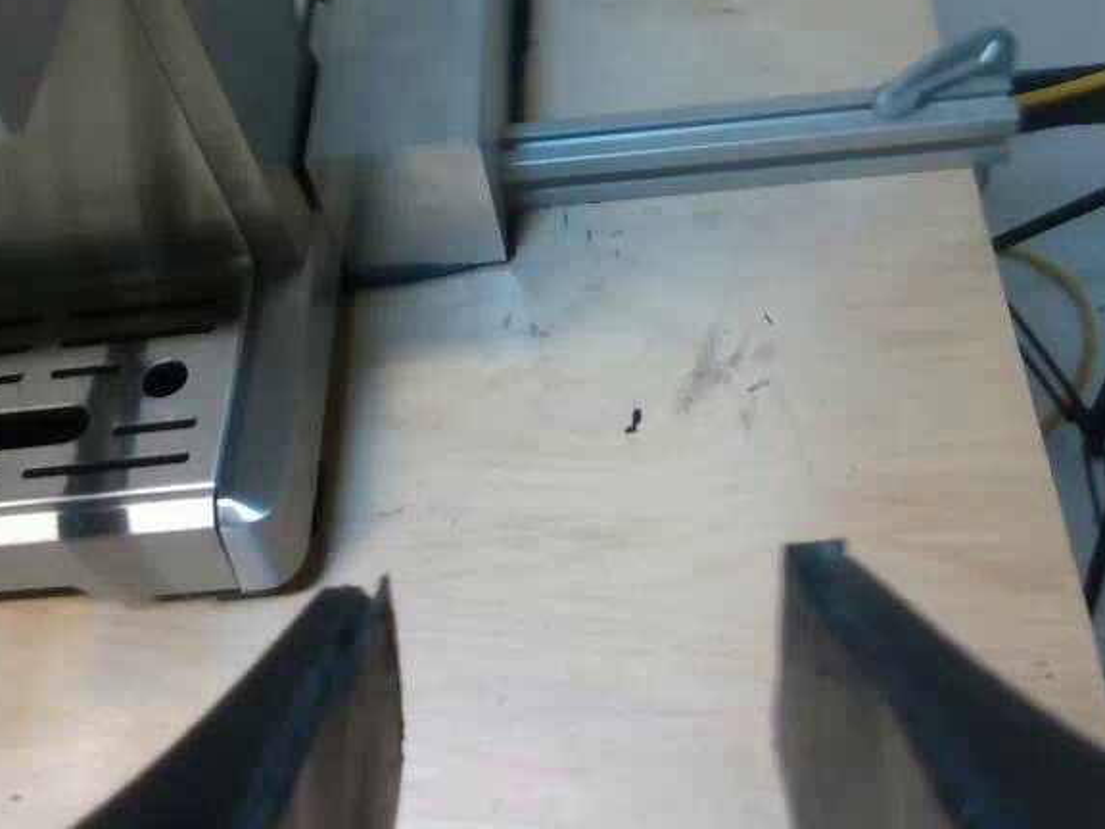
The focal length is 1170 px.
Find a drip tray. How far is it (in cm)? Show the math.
Location: (81, 428)
Endpoints: (87, 286), (87, 588)
Size in pixels = 588 - 286 = 302 px
Real size ≈ 13.2 cm
Depth = focal length * real size / size in pixels = 1170 * 13.2 / 302 = 51.1 cm
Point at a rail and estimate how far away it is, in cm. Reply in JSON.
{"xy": [731, 133], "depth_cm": 55.6}
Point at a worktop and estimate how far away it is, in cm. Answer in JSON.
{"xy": [691, 409], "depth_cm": 49.9}
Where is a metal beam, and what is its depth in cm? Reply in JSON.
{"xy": [415, 81], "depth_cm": 52.8}
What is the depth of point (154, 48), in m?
0.42
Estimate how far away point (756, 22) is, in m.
0.64
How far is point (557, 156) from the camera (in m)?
0.56
